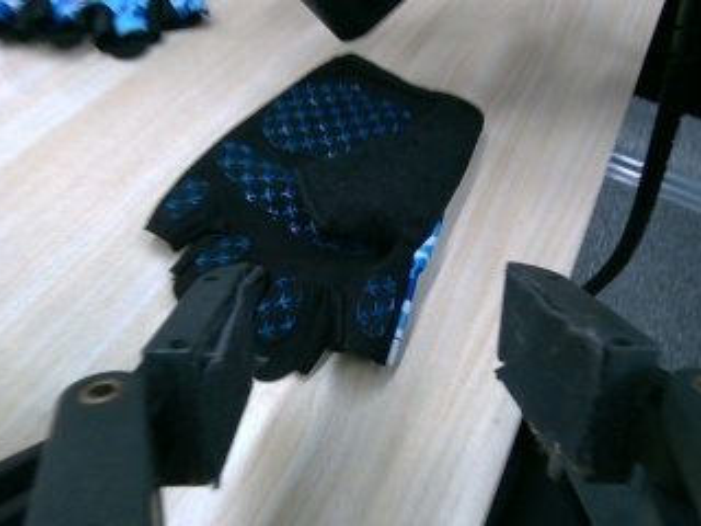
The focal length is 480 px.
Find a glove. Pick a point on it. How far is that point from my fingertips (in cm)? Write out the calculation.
Where the fingertips would meet: pixel (382, 294), depth ≈ 11.4 cm
Glove: pixel (312, 198), depth ≈ 14.6 cm
Ahead = object depth − fingertip depth = 14.6 − 11.4 = 3.2 cm
Right of the fingertips ≈ -1.9 cm
Down from the fingertips ≈ -2.7 cm
Distance = √(ahead² + right² + down²) = √(3.2² + (-1.9)² + (-2.7)²) = 4.6 cm
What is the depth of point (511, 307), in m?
0.094
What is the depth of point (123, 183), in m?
0.168
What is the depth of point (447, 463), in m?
0.125
